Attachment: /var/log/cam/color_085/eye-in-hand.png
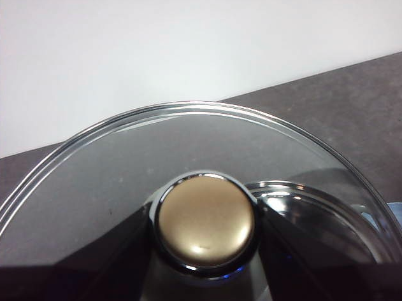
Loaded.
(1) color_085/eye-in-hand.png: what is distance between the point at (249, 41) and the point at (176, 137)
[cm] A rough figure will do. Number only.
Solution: 66
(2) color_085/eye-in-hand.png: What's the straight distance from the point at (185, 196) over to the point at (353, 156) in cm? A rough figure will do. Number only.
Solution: 62
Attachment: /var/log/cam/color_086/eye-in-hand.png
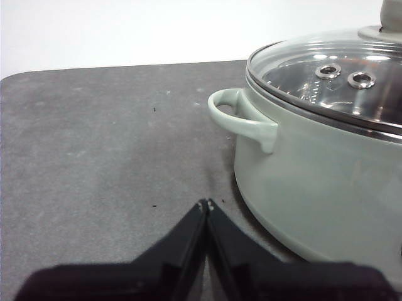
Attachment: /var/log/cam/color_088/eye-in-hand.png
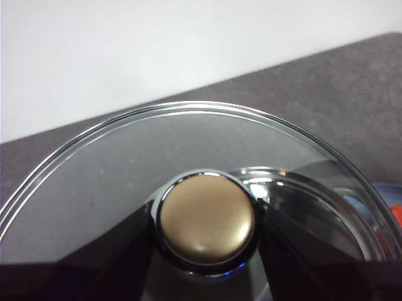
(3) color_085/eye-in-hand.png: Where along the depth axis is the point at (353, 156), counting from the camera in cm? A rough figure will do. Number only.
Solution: 63
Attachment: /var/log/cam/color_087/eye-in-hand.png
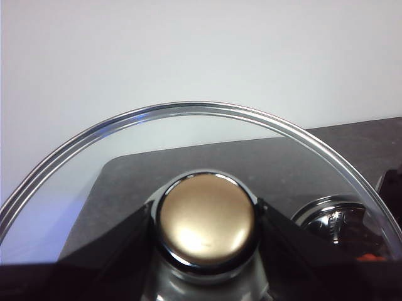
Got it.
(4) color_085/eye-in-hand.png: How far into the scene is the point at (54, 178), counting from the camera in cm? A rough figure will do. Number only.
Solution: 18
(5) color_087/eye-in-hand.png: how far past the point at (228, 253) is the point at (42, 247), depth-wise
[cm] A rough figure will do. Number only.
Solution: 79
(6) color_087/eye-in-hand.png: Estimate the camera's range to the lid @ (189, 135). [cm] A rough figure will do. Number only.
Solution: 90
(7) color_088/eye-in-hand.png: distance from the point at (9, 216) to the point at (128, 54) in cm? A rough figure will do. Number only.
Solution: 59
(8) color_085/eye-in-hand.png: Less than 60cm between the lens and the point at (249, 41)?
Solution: No
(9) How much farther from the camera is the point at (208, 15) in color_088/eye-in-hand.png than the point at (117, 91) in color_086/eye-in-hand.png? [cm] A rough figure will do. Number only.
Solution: 13
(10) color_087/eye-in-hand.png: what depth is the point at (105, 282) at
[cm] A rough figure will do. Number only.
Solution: 8
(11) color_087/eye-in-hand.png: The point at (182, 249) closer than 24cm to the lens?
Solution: Yes
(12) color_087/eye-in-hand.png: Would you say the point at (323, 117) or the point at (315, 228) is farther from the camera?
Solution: point at (323, 117)
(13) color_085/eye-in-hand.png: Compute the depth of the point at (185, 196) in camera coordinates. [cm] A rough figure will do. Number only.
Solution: 11
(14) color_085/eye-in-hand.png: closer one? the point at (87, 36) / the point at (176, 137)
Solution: point at (176, 137)
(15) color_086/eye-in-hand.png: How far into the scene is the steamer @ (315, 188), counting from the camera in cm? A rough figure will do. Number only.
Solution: 19
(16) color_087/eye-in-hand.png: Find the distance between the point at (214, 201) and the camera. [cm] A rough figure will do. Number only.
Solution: 11
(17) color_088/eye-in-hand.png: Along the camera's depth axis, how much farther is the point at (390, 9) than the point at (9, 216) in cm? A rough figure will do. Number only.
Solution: 77
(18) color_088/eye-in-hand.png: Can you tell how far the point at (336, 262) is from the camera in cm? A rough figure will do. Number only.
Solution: 7
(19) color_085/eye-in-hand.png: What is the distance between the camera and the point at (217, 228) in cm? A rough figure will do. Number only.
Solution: 10
